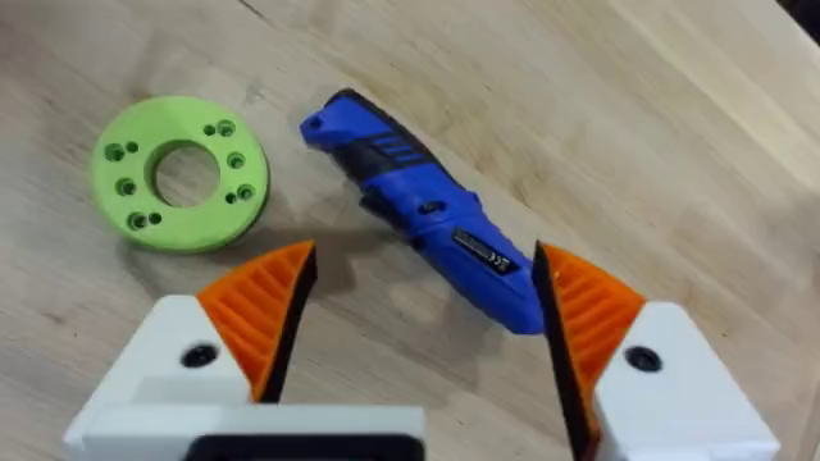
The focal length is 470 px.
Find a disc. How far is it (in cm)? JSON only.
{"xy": [181, 173], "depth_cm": 26.1}
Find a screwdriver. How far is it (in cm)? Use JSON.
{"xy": [429, 224], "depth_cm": 25.1}
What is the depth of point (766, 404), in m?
0.367
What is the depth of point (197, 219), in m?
0.246
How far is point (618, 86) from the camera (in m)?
0.344
